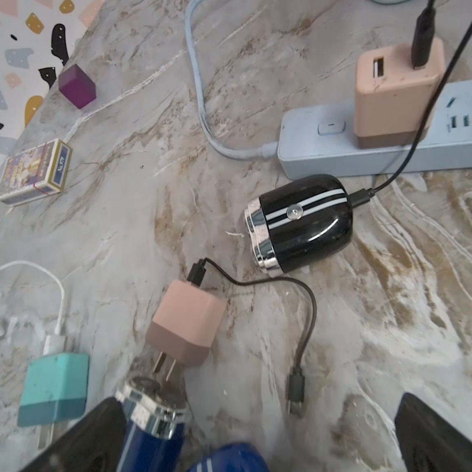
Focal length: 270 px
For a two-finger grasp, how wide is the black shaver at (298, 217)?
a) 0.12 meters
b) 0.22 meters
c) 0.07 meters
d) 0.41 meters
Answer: c
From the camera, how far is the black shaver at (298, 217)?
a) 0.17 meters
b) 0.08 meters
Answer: a
